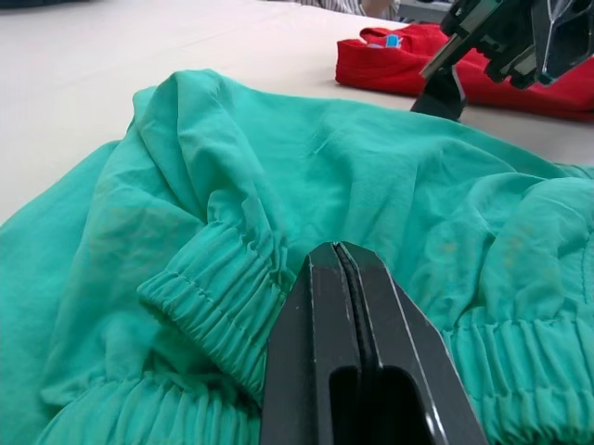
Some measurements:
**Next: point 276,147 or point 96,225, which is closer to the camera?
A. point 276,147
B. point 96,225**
B.

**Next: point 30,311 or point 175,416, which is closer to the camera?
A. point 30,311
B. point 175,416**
B.

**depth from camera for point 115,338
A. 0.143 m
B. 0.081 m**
B.

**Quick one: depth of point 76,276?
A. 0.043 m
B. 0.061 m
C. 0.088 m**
C.

